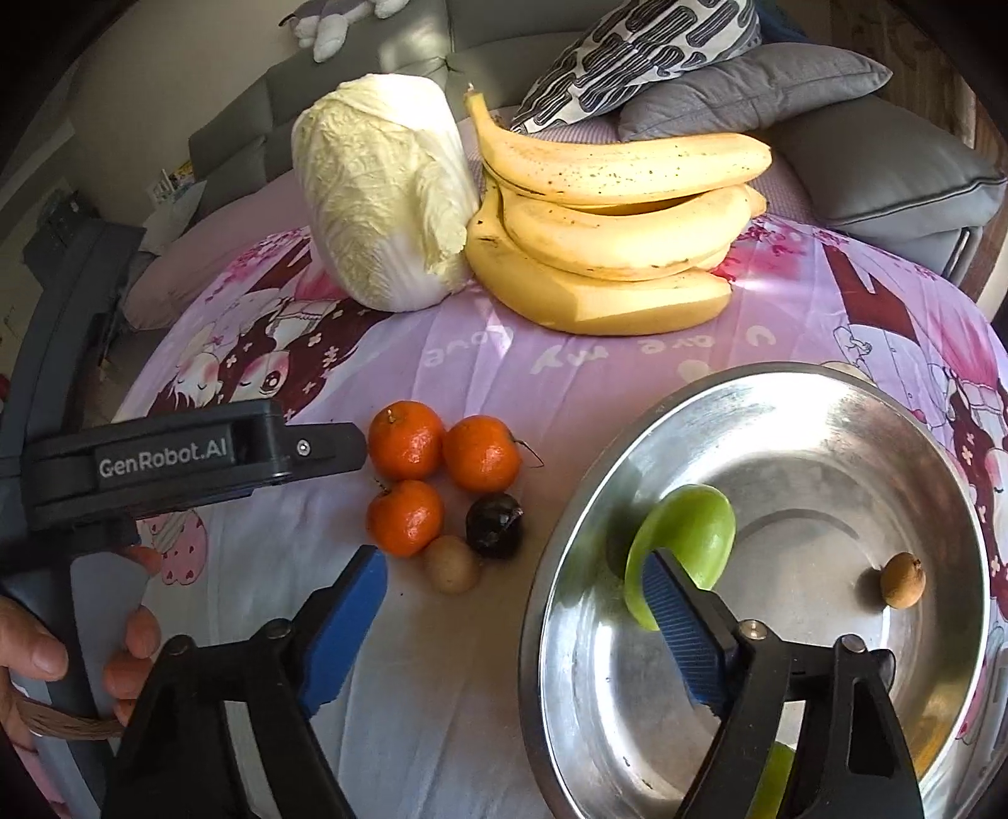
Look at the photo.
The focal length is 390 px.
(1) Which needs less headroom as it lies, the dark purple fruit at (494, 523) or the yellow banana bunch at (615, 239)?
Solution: The dark purple fruit.
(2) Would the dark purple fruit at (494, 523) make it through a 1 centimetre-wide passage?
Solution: No.
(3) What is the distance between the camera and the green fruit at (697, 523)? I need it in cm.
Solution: ~12.2 centimetres.
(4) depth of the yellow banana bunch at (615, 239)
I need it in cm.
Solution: ~17.9 centimetres.
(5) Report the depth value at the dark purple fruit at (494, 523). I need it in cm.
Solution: ~15.5 centimetres.
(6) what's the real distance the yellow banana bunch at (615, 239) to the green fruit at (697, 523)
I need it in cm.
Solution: ~14.8 centimetres.
